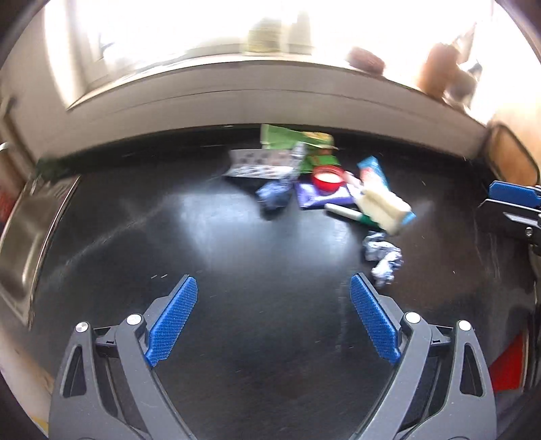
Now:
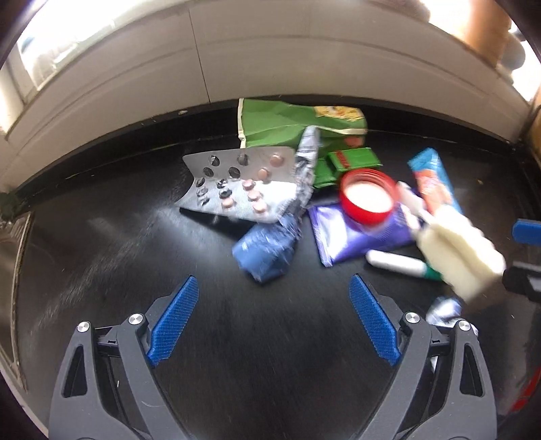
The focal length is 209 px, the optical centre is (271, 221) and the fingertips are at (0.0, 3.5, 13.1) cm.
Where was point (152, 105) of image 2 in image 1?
[207, 118]
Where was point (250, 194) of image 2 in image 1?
[267, 171]
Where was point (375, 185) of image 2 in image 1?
[334, 174]
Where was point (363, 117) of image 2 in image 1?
[332, 139]
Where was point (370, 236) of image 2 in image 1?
[328, 198]
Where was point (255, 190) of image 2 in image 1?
[271, 169]
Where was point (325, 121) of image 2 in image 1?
[309, 140]
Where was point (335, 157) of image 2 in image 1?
[312, 159]
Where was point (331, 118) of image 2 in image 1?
[312, 139]
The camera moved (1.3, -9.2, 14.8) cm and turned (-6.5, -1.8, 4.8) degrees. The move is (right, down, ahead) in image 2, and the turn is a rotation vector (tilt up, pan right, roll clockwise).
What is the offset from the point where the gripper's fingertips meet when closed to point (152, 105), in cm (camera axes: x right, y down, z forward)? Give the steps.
Match in image 1: (207, 118)
Lens distortion: too large to triangulate
Depth by eye ≈ 18.3 cm
Right of the camera ≈ -13.6 cm
Down from the camera ≈ -13.3 cm
From the fingertips = (right, down, depth) − fingertips = (-13.6, -13.3, 18.3) − (0.0, 3.5, 13.1) = (-13.6, -16.8, 5.2) cm
Between the fingers? no
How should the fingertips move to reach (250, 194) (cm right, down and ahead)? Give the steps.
Match in image 1: (267, 171)
Lens distortion: small
With the camera's turn undone = (267, 171) rotated by (6.5, 1.8, -4.8) degrees = (268, 145)
Shift in y = 145 − 194 = -49 px
Pixels from centre = 145 − 221 = -76 px
Depth = (focal length × move down − pixels from centre × move ahead) ÷ shift = (209 × (-9.2) − (-76) × 14.8) ÷ (-49) = (-1922.8 − (-1124.8)) ÷ (-49) = -798 ÷ (-49) = 16.3 cm
Right of the camera = (x − centre x) × depth ÷ focal length = (250 − 271) × 16.3 ÷ 209 = -1.6 cm
Down from the camera = (y − centre y) × depth ÷ focal length = (194 − 221) × 16.3 ÷ 209 = -2.1 cm
From the fingertips = (right, down, depth) − fingertips = (-1.6, -2.1, 16.3) − (0.0, 3.5, 13.1) = (-1.6, -5.6, 3.2) cm
Between the fingers? no
